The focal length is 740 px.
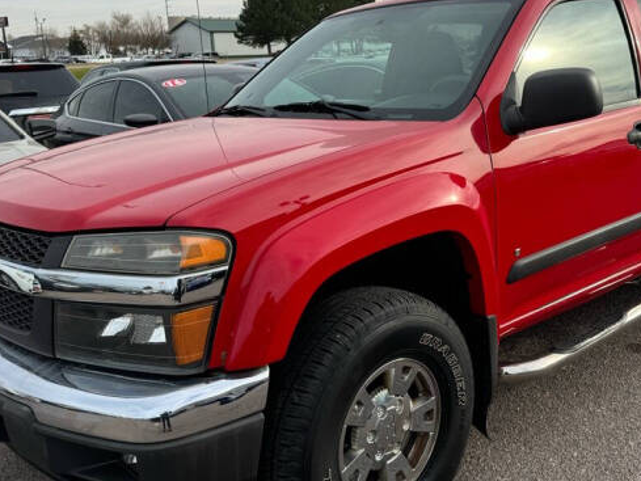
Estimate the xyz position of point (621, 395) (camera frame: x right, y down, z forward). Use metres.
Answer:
(1.39, 0.71, 3.34)

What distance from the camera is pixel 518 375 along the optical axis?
2.69m

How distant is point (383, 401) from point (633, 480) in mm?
1088

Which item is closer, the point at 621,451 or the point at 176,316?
the point at 176,316

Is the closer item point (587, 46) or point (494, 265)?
point (494, 265)

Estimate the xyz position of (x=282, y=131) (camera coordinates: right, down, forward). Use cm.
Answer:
(-14, -40, 273)

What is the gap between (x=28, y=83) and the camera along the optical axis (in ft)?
30.3

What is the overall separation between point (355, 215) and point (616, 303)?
2772 millimetres

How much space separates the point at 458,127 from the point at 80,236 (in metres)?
1.26

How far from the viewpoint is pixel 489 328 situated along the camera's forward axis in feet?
8.49

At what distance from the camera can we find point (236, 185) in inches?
83.6

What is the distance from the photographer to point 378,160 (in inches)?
90.1

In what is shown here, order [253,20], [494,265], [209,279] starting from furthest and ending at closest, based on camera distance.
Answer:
[253,20] → [494,265] → [209,279]

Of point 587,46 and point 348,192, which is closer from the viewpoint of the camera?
point 348,192

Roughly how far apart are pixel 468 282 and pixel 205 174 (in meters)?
0.97

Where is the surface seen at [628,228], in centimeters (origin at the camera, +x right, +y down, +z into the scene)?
(136, -5, 319)

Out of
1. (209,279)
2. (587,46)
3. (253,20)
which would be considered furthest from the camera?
(253,20)

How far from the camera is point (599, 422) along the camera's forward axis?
3115 millimetres

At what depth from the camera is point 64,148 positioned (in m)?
3.10

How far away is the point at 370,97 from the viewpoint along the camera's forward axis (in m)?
2.94

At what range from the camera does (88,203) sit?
217cm

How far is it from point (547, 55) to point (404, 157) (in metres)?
0.97

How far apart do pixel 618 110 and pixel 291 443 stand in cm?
205
